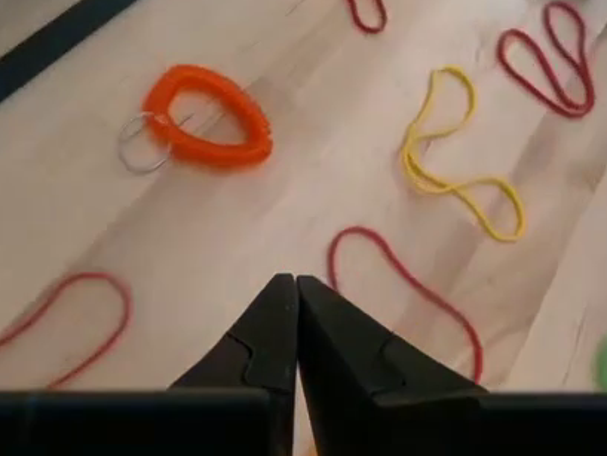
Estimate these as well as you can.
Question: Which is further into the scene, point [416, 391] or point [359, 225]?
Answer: Point [359, 225] is more distant.

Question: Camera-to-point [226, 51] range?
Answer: 22.9 cm or so.

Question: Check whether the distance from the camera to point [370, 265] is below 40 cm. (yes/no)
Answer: Yes

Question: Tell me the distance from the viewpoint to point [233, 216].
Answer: 21.0 cm from the camera.

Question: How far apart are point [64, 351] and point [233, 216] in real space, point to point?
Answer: Looks like 8.7 cm.

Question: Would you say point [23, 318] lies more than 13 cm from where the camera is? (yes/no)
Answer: Yes

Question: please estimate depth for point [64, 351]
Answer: It's roughly 17.1 cm from the lens.

